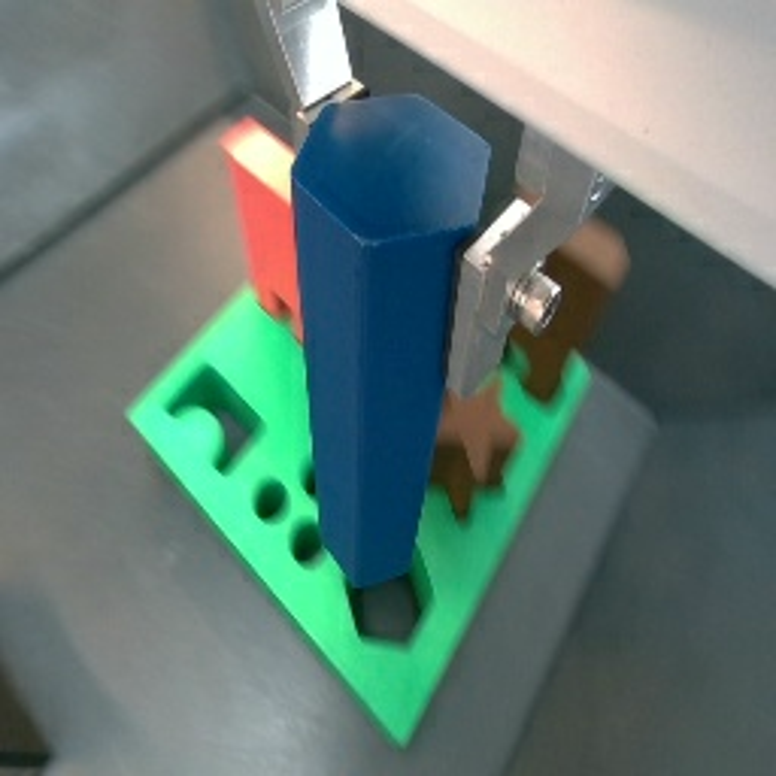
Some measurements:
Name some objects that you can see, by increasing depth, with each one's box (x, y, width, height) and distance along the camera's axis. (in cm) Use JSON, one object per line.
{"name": "brown star block", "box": [509, 218, 121, 182], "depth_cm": 24.7}
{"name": "brown star block", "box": [430, 379, 88, 139], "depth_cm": 25.9}
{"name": "red block", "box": [221, 118, 82, 222], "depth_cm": 26.6}
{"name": "green shape sorting board", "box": [127, 288, 461, 458], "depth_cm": 36.5}

